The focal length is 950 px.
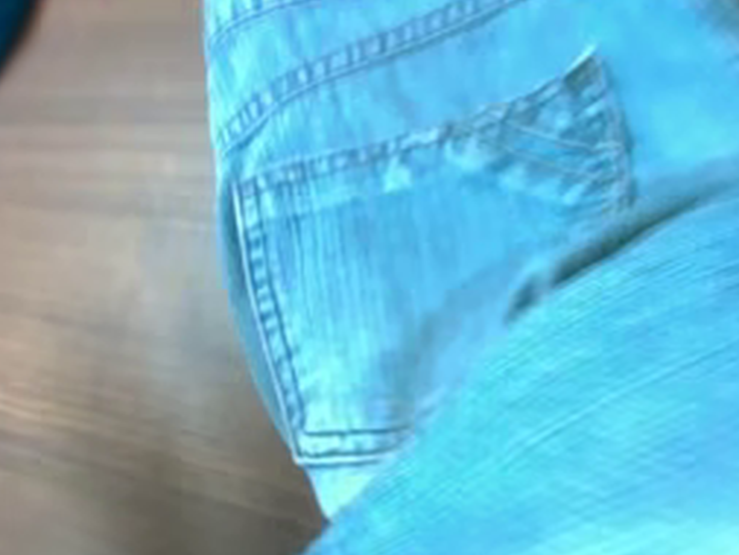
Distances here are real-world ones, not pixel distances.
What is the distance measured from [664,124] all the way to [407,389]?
0.367 ft

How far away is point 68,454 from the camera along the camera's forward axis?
0.41 m

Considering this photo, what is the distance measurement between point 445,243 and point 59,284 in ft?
0.70

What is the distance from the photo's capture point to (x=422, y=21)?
13.08 inches

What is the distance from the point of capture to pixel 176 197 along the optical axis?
16.72 inches

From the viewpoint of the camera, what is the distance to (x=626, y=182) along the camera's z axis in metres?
0.28

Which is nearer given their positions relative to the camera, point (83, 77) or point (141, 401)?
point (141, 401)

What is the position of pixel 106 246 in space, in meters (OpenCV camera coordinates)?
(-0.113, -0.013, 0.437)

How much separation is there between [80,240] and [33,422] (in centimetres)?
8.2

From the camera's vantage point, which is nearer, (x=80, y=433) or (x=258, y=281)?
(x=258, y=281)

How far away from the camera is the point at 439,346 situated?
290mm

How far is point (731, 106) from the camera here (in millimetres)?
268

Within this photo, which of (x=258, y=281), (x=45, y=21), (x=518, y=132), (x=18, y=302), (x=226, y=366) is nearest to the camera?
(x=518, y=132)

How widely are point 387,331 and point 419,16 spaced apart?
0.11m

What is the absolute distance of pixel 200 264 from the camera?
1.336 ft

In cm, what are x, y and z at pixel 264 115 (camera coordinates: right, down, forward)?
(-3.5, -5.6, 34.1)

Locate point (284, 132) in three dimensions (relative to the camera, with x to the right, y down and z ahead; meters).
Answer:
(-0.027, -0.049, 0.336)

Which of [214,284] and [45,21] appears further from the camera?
[45,21]

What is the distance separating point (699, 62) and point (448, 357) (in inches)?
4.61

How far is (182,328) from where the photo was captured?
402 millimetres

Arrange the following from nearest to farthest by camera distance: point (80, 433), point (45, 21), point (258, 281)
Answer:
point (258, 281), point (80, 433), point (45, 21)

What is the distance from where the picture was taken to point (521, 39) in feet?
1.04

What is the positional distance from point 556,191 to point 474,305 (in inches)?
1.72
